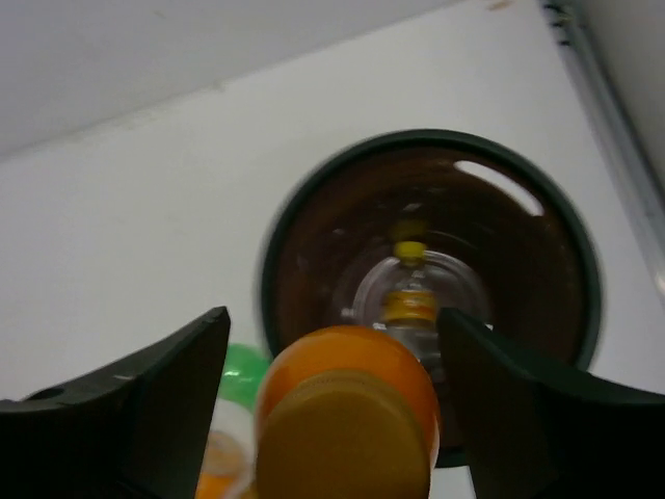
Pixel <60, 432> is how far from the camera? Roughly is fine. 0.06 m.
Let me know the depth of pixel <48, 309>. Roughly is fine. It's roughly 0.57 m from the lens.
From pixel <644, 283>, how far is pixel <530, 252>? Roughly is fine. About 0.25 m.
